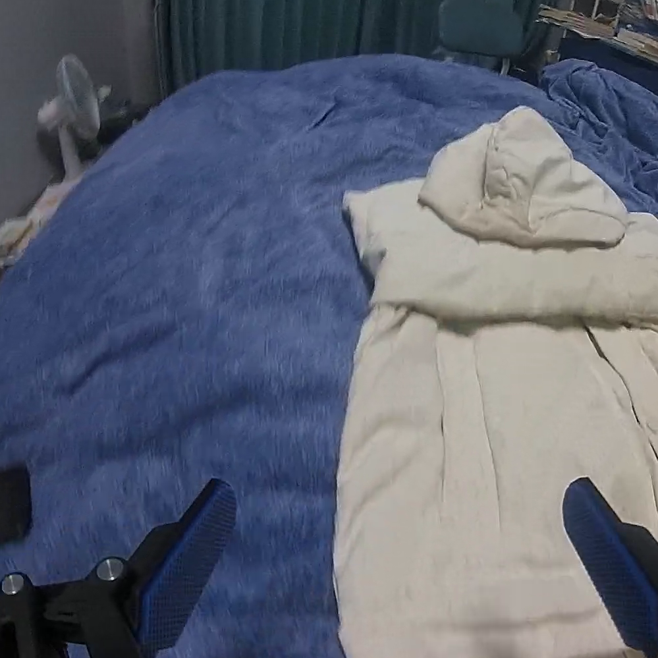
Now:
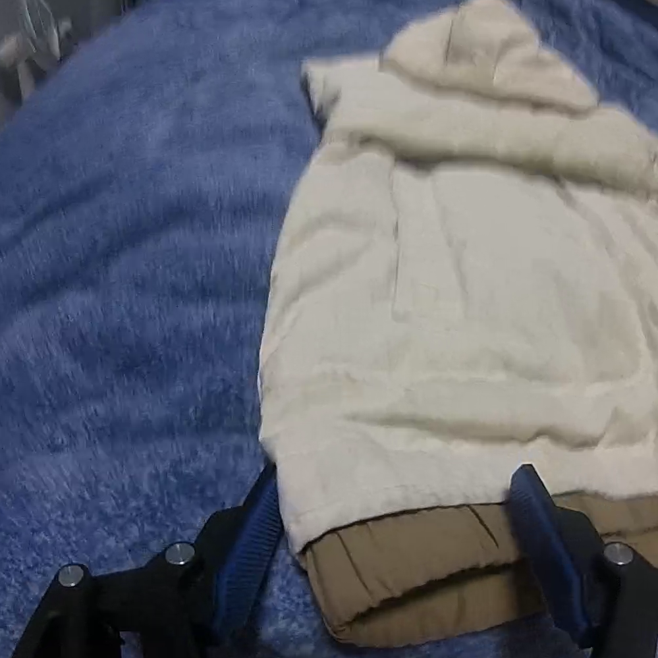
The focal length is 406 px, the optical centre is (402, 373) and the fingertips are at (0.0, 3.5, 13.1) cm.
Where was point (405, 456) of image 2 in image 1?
[450, 656]
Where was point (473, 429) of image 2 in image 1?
[501, 623]
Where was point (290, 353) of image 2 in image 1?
[358, 569]
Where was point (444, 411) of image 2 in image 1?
[479, 613]
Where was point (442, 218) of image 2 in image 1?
[482, 398]
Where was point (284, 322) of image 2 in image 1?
[352, 534]
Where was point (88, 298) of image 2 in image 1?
[167, 467]
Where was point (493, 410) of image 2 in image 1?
[516, 605]
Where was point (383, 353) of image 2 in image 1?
[433, 561]
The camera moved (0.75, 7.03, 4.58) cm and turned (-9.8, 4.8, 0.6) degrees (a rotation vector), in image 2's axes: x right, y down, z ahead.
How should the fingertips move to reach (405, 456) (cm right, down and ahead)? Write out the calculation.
In image 1: (450, 656)
Lens distortion: too large to triangulate
Estimated depth ≈ 13.1 cm
Right of the camera = (x - centre x) * depth / focal length = (405 - 402) * 13.1 / 406 = 0.1 cm
Down from the camera = (y - centre y) * depth / focal length = (456 - 373) * 13.1 / 406 = 2.7 cm
Offset = (right, down, depth) - fingertips = (0.1, 2.7, 13.1) - (0.0, 3.5, 13.1) = (0.1, -0.8, 0.0) cm
Would closing now pinch that exact spot? yes
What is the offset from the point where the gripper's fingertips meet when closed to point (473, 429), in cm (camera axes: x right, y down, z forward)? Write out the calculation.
In image 1: (501, 623)
Lens distortion: too large to triangulate
Estimated depth ≈ 15.3 cm
Right of the camera = (x - centre x) * depth / focal length = (473 - 402) * 15.3 / 406 = 2.7 cm
Down from the camera = (y - centre y) * depth / focal length = (429 - 373) * 15.3 / 406 = 2.1 cm
Offset = (right, down, depth) - fingertips = (2.7, 2.1, 15.3) - (0.0, 3.5, 13.1) = (2.7, -1.4, 2.2) cm
Would closing now pinch that exact spot? no
